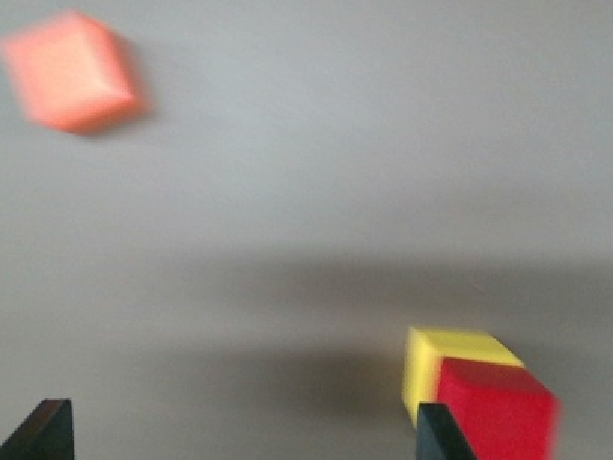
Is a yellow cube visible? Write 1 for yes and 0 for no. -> 1
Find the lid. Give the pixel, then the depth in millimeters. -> not in this picture
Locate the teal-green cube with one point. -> no teal-green cube in this image
